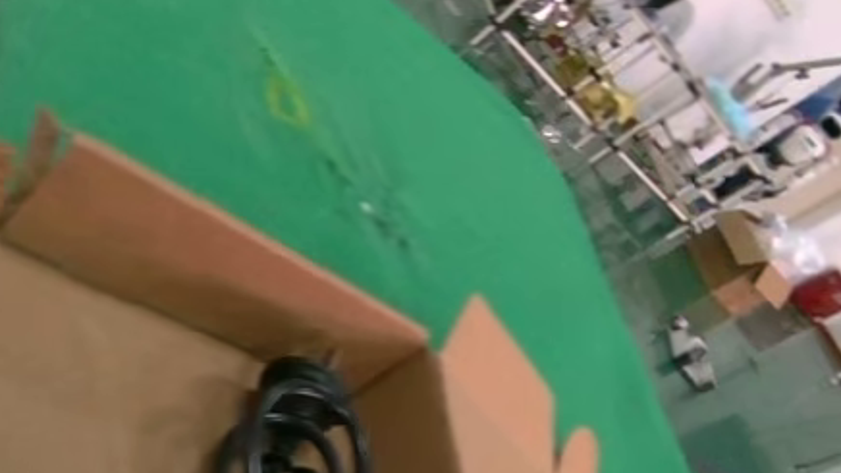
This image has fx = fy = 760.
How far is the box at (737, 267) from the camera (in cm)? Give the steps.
Actual size ≈ 59.4 cm
Edges: (713, 226), (759, 305)
Size in the image = √((759 - 713)² + (305 - 226)²) = 91 px
Distance = focal length × actual size / size in the image = 760 × 59.4 / 91 = 496.1 cm
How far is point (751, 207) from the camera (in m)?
5.363
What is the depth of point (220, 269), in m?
0.281
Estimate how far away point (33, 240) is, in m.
0.258
